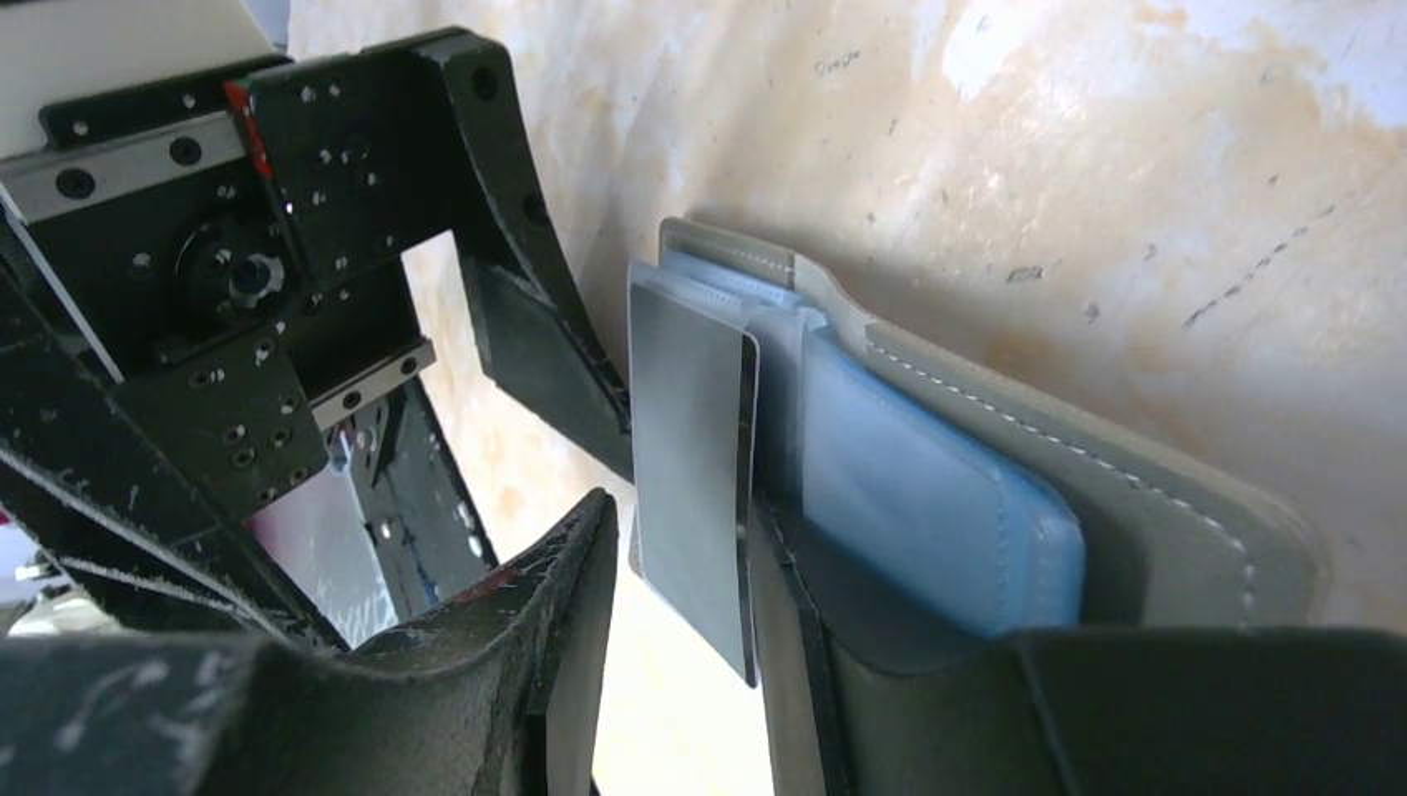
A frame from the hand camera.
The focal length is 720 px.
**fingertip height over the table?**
The tips are 3.0 centimeters up.

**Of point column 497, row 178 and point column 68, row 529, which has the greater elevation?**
Point column 68, row 529 is higher.

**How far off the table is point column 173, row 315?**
It's 10.8 centimeters up.

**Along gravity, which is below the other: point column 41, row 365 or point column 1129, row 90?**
It's point column 1129, row 90.

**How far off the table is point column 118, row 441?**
It's 12.0 centimeters up.

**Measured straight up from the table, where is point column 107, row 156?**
Its height is 11.8 centimeters.

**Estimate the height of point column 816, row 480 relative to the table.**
It's 1.8 centimeters up.

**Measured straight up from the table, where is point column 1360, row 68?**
It's 0.0 centimeters up.

